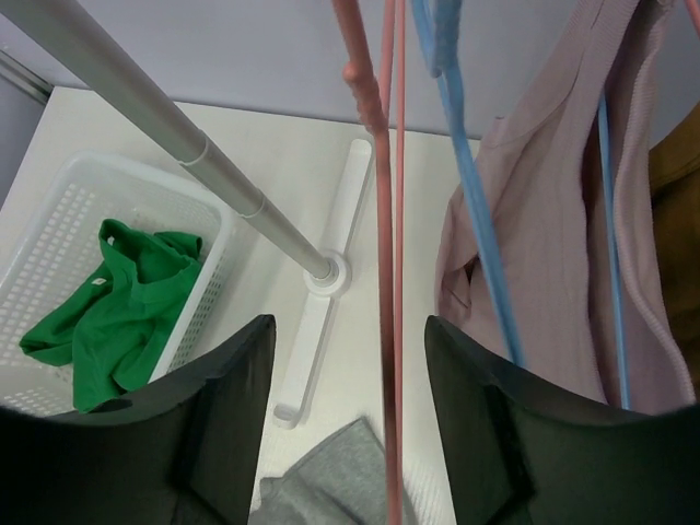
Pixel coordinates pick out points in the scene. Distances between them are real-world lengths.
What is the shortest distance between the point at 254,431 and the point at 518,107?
27.7 centimetres

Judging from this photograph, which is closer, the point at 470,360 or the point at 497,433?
the point at 497,433

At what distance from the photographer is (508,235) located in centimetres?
39.1

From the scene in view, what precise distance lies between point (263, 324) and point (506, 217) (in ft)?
0.990

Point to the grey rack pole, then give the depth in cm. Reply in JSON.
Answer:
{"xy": [143, 104], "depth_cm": 18.2}

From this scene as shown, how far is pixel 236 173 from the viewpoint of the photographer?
26.0cm

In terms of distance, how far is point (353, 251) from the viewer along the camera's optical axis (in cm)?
55.2

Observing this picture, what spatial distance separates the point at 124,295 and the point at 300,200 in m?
0.253

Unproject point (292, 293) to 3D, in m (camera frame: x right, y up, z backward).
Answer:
(-0.080, -0.034, -0.555)

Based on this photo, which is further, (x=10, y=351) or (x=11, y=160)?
(x=11, y=160)

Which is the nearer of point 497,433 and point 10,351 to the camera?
point 497,433

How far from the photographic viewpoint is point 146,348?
489 mm

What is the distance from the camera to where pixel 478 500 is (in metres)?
0.088

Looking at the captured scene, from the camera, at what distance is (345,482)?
487 mm

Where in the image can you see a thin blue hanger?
(481, 223)

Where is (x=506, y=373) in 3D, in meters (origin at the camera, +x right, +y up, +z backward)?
(0.033, -0.023, -0.092)

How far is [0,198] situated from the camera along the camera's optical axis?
28.21 inches

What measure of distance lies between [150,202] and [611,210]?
0.566m

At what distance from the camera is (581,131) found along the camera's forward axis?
0.725 ft
